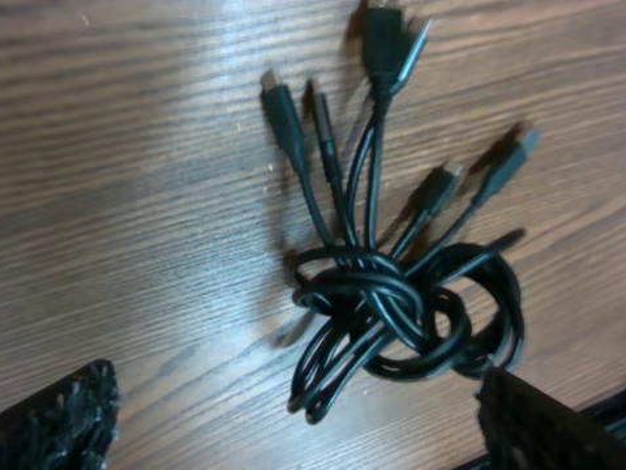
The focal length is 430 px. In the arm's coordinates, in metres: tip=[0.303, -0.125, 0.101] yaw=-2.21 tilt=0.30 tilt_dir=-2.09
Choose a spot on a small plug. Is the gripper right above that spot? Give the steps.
Small plug: at (279, 105)
Spot straight below the gripper: (232, 213)
Gap right in the picture ≈ 0.020 m
Gap up in the picture ≈ 0.049 m
Picture right, in the arm's axes = (cos(yaw), sin(yaw)) = (cos(-2.21), sin(-2.21)) = (-0.597, -0.803)
Picture up, in the arm's axes = (-sin(yaw), cos(yaw)) = (0.803, -0.597)
Move = gap right * picture right + gap up * picture up = 0.020 * (-0.597, -0.803) + 0.049 * (0.803, -0.597) = (0.027, -0.045) m
Target = tip + move = (0.303, -0.125) + (0.027, -0.045) = (0.330, -0.170) m
Length of the move = sqrt(0.027^2 + (-0.045)^2) = 0.052 m
Lined up (within 0.02 m)? 0.052 >= 0.02, so no
